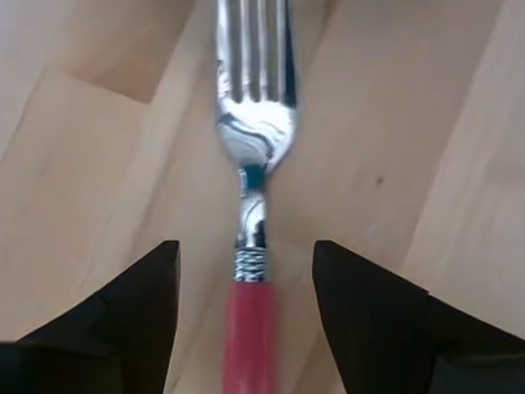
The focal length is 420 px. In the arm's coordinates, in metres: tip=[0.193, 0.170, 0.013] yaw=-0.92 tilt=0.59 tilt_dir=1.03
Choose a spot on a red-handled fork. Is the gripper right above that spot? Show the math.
Red-handled fork: pixel (251, 168)
Spot straight below the gripper: (254, 258)
Error right in the image ≈ 0.000 m
Error up in the image ≈ 0.028 m
Image right, in the arm's axes = (cos(yaw), sin(yaw)) = (cos(-0.92), sin(-0.92)) = (0.606, -0.796)
Image up, in the arm's axes = (-sin(yaw), cos(yaw)) = (0.796, 0.606)
Move = error right * image right + error up * image up = 0.000 * (0.606, -0.796) + 0.028 * (0.796, 0.606) = (0.022, 0.017) m
New position = tip + move = (0.193, 0.170) + (0.022, 0.017) = (0.215, 0.187) m
Distance to move = sqrt(0.022^2 + 0.017^2) = 0.028 m
Lined up (within 0.02 m)? 0.028 >= 0.02, so no
